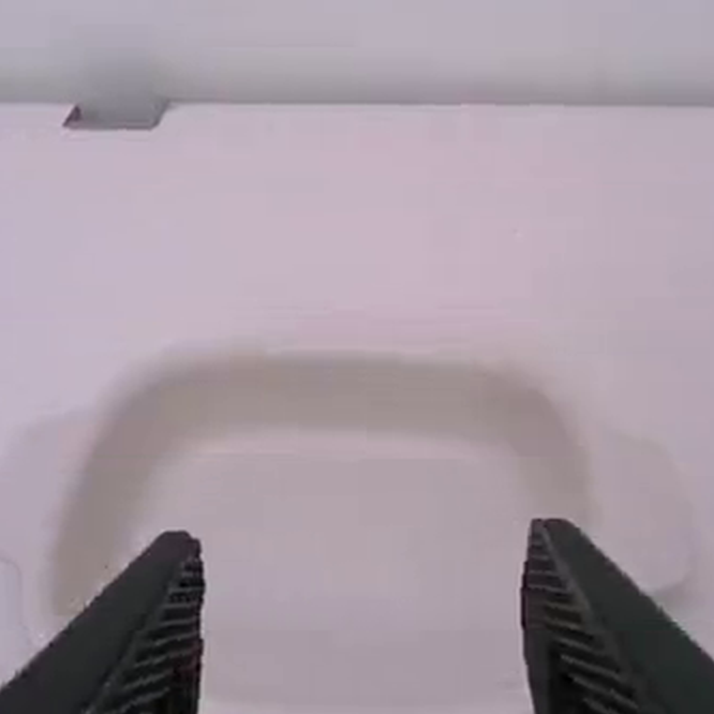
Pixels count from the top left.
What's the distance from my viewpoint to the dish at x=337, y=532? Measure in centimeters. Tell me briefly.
Looks like 31.9 cm.
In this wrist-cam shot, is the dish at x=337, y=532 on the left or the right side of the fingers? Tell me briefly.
The dish at x=337, y=532? left.
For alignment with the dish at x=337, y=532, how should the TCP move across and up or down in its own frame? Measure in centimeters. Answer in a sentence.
Shift 1.0 cm left and 15.9 cm down.
